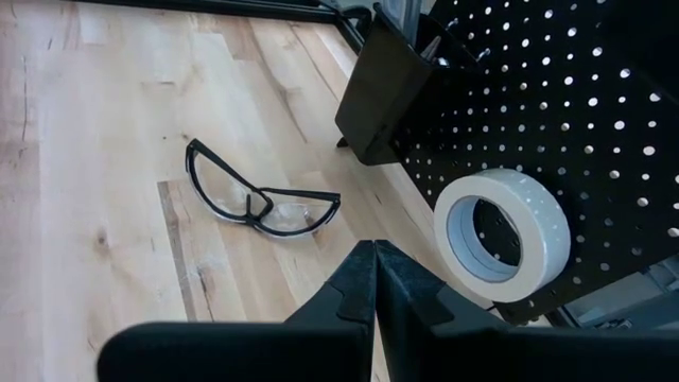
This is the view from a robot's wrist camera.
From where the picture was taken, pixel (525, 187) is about 28.0cm away.
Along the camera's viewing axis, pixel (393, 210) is 41.6cm out.
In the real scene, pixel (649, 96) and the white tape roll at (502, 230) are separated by 14.6cm, point to point.
